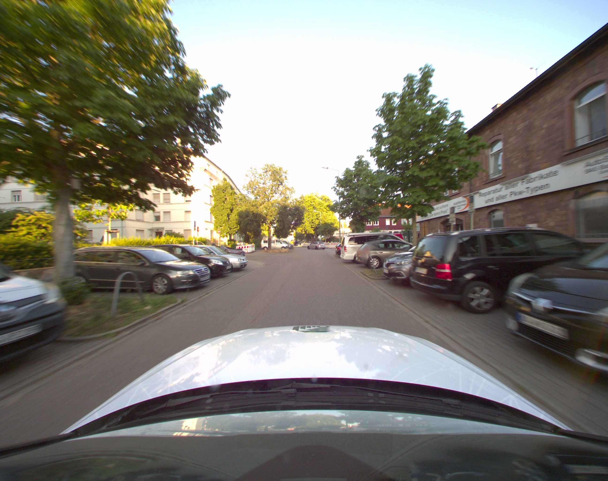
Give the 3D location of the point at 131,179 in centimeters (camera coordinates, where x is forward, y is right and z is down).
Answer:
(703, -547, -181)

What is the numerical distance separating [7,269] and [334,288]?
678cm

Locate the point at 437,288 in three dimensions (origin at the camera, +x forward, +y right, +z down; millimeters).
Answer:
(4636, 2625, 987)

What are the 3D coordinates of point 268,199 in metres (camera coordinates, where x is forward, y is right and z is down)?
(34.01, -5.89, -5.79)

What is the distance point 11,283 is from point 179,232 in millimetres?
37919

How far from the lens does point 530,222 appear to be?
413 inches

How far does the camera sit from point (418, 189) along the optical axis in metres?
9.09

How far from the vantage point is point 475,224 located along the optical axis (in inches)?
565

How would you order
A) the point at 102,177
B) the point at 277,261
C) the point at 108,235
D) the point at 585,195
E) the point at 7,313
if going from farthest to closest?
the point at 108,235 > the point at 277,261 > the point at 585,195 > the point at 102,177 > the point at 7,313

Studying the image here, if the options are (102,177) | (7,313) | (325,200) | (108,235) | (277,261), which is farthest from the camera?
(325,200)

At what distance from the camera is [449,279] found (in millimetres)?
4618

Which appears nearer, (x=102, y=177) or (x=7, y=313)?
(x=7, y=313)

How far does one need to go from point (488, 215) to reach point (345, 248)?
8392 mm

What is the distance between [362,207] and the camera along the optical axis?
2119cm

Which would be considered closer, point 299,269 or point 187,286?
point 187,286

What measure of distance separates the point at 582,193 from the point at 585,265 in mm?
9011

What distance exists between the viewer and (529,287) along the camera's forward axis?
9.73 feet

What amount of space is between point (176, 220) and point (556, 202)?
42.2 meters

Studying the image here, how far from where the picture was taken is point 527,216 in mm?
10686

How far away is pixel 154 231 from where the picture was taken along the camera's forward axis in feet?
122

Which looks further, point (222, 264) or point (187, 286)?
point (222, 264)

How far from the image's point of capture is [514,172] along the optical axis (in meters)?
11.3

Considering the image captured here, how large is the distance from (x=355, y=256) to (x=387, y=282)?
6539 millimetres
